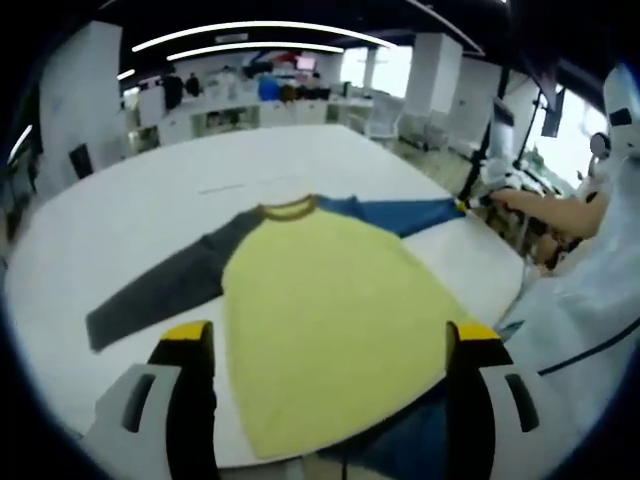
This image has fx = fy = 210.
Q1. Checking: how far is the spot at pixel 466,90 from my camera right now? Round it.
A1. 308 centimetres

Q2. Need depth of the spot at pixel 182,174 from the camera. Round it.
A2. 56 centimetres

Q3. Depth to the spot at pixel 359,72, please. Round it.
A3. 500 centimetres

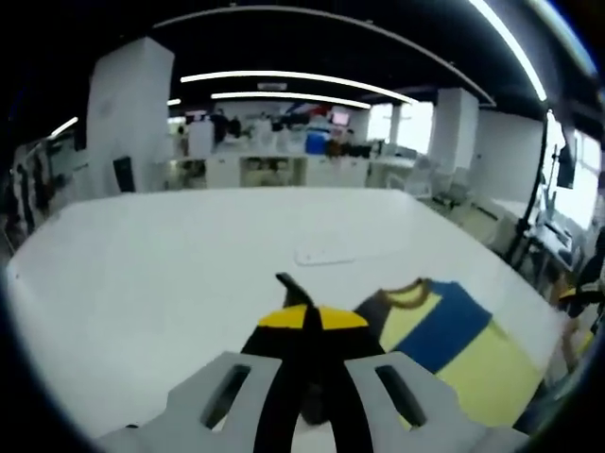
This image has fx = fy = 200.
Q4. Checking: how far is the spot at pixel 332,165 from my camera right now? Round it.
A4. 230 centimetres

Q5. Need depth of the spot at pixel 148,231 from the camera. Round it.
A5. 51 centimetres

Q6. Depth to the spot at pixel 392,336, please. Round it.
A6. 28 centimetres

